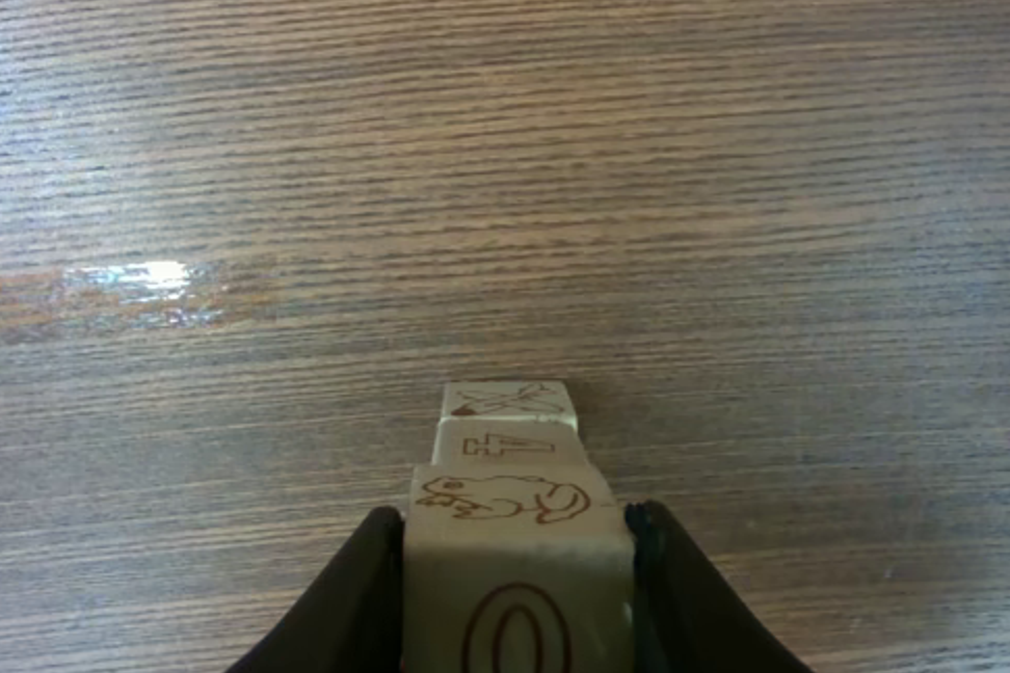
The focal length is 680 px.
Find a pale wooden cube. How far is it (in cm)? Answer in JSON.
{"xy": [520, 543], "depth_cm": 8.3}
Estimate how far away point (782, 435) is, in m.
0.18
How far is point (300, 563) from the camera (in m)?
0.18
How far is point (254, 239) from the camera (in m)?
0.17
